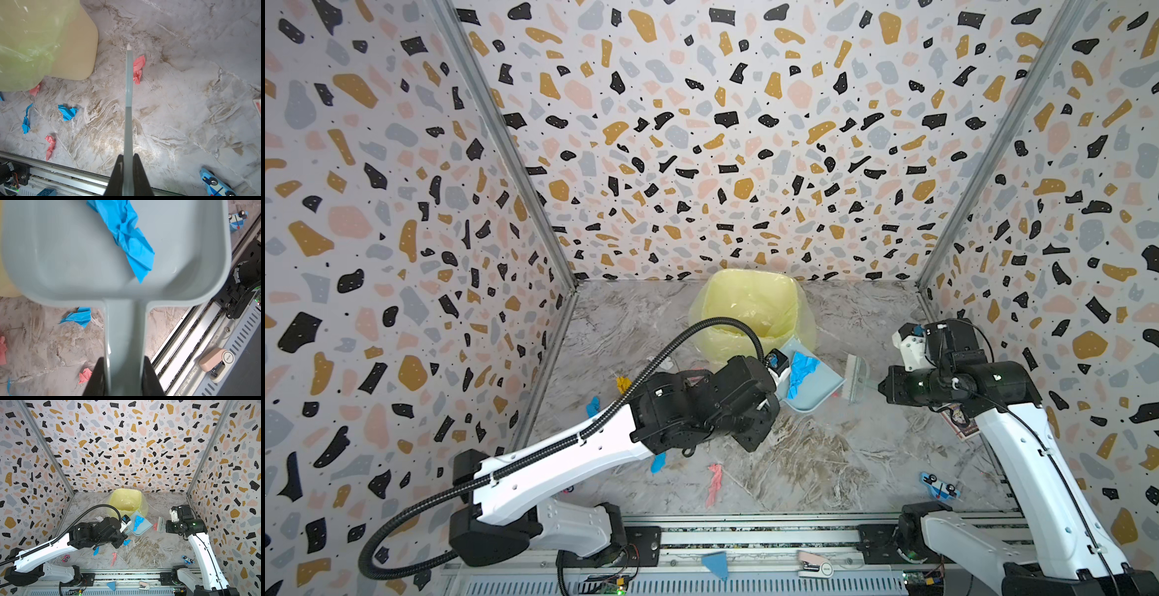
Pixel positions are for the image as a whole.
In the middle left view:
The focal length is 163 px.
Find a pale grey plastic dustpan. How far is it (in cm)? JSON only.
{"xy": [68, 247], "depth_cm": 10.0}
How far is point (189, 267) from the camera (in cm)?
10.9
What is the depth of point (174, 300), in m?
0.083
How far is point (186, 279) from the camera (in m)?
0.107
